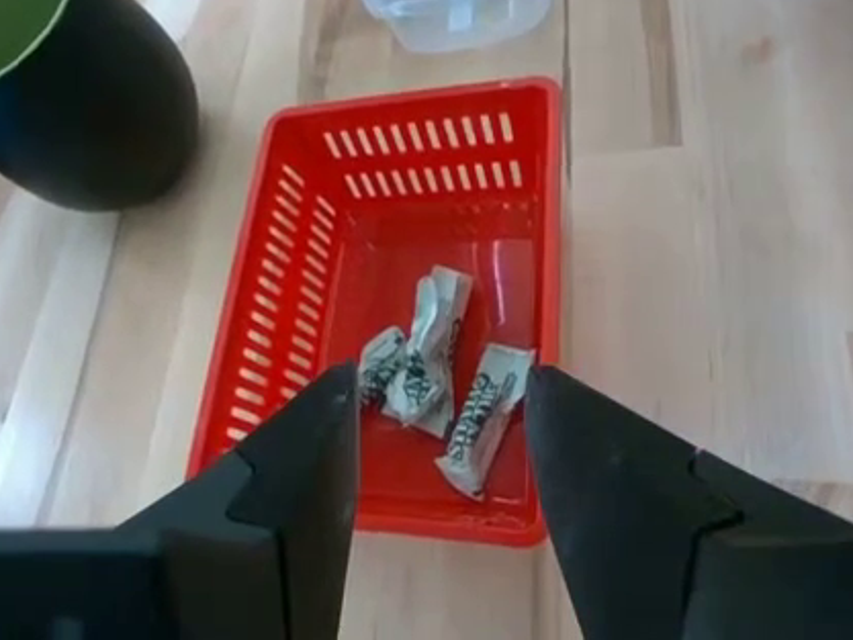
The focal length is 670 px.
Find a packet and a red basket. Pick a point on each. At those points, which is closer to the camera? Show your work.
Packet: pixel (504, 364), depth: about 23.5 cm
Red basket: pixel (408, 178), depth: about 27.5 cm
Depths: 23.5 < 27.5
Answer: packet
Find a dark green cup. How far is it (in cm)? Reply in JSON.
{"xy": [48, 74], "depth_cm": 25.8}
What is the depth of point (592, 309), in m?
0.245
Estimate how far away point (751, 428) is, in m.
0.212
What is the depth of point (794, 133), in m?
0.249
